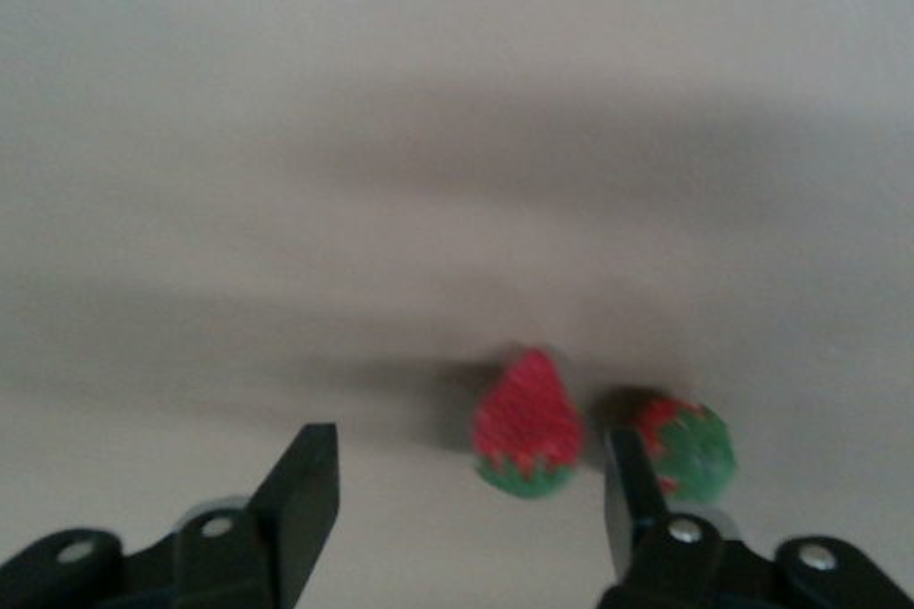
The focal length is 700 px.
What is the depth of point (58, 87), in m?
0.18
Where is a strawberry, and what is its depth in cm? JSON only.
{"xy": [527, 426], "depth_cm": 19.5}
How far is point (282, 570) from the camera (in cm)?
12.0
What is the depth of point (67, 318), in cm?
19.5
